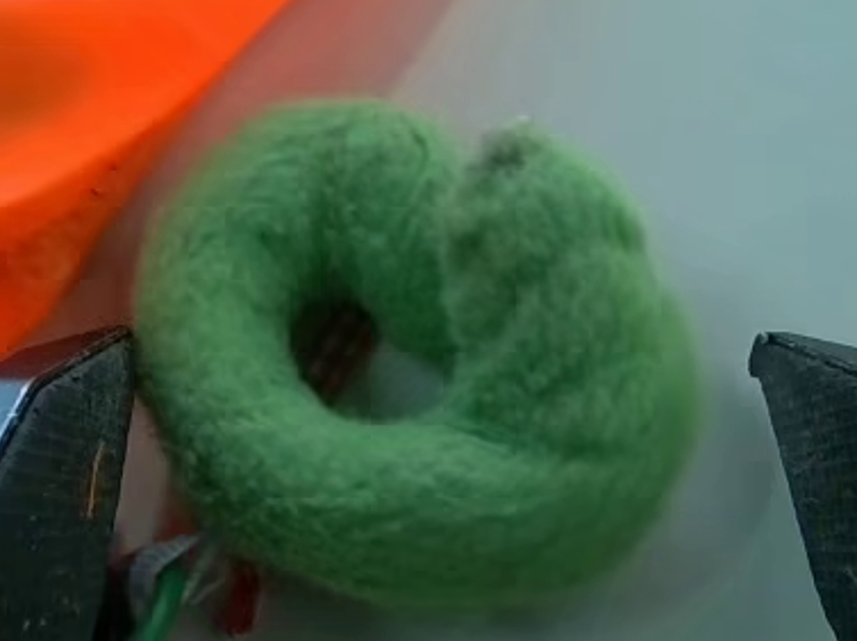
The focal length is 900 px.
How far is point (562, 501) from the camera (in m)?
0.080
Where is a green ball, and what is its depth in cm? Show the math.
Position in the image: (498, 264)
Opposite edges: (142, 356), (692, 356)
Size in the image = 692 − 142 = 550 px
Real size ≈ 5.6 cm
Depth = focal length × real size / size in the image = 900 × 5.6 / 550 = 9.2 cm
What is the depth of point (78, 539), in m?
0.080
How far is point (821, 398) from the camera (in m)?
0.087
